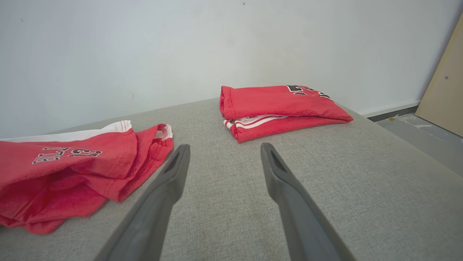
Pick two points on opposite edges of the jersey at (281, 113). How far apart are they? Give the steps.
Real size ≈ 21.3 cm
Edge pixels: (221, 114), (347, 113)
Apparent size = √((347 - 221)² + (114 - 113)²) = 126 px
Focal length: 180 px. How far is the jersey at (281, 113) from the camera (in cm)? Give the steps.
Distance from the camera = focal length · real size / apparent size = 180 · 21.3 / 126 = 30.4 cm
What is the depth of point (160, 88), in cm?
55.5
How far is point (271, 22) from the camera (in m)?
0.527
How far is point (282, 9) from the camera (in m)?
0.516
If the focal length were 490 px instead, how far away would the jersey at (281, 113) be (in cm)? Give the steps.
Distance from the camera = focal length · real size / apparent size = 490 · 21.3 / 126 = 82.8 cm
